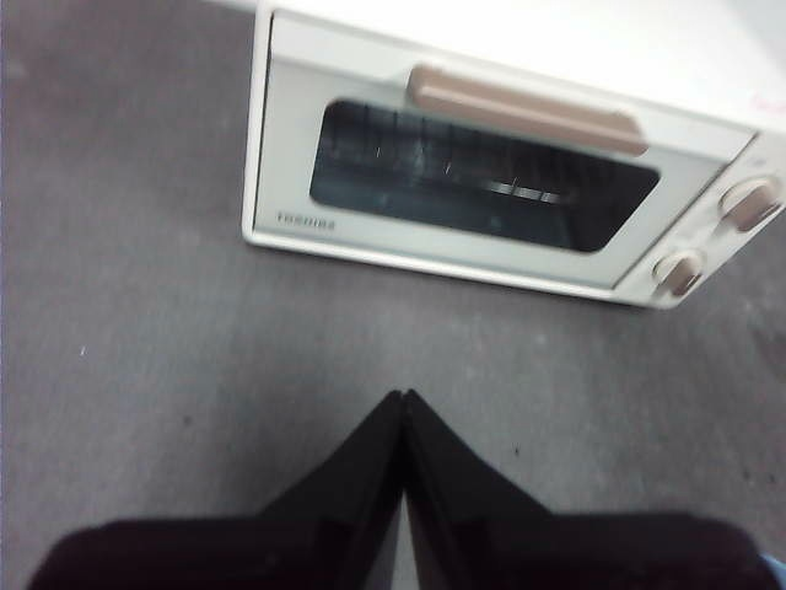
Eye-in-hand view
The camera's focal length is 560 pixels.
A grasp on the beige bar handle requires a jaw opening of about 0.8 inches.
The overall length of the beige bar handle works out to 5.2 inches.
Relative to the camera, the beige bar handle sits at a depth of 11.3 inches.
